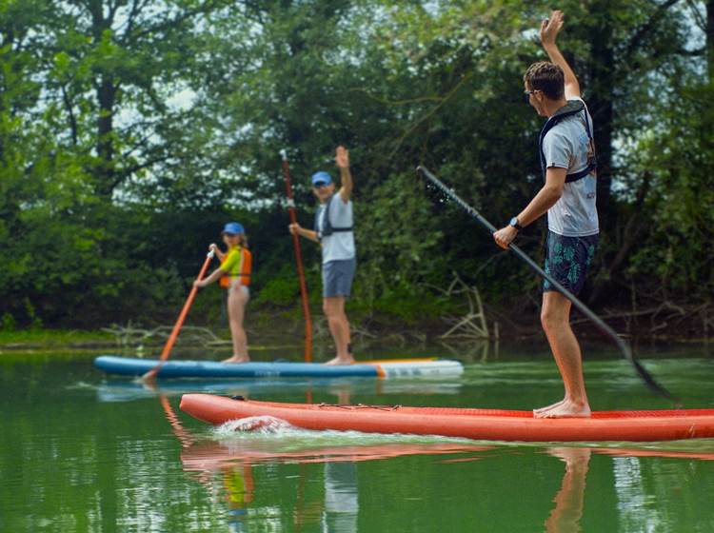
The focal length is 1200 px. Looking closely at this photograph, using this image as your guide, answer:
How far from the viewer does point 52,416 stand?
7.27 metres

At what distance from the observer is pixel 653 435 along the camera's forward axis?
5367 millimetres

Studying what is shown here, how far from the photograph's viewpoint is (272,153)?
17.3 metres

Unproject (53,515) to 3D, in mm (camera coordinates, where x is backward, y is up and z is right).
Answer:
(-4102, -852, -1037)

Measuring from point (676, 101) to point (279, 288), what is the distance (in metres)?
6.82

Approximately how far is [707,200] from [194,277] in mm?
8035

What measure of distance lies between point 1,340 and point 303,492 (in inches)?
474

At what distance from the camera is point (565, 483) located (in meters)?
4.45

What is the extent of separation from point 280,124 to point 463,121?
9.87 ft

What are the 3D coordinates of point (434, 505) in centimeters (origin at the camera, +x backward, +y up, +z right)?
(-406, -81, 26)

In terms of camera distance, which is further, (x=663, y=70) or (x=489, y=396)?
(x=663, y=70)

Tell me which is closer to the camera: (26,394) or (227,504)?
(227,504)

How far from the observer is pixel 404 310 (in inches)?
680

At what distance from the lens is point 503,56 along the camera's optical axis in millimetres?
13164

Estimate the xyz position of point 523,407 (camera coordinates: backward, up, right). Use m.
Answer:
(-7.07, -0.83, 0.98)

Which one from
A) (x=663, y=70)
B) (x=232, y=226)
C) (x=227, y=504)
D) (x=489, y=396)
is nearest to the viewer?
(x=227, y=504)

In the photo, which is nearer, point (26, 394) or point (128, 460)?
point (128, 460)

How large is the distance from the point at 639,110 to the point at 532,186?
2.09 meters

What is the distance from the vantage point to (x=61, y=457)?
217 inches

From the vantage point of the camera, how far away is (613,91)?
15266 millimetres

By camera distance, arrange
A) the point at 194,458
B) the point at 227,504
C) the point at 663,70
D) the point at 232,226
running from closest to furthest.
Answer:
the point at 227,504
the point at 194,458
the point at 232,226
the point at 663,70

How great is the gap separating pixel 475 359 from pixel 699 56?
5829 mm

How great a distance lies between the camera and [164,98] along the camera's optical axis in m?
19.9
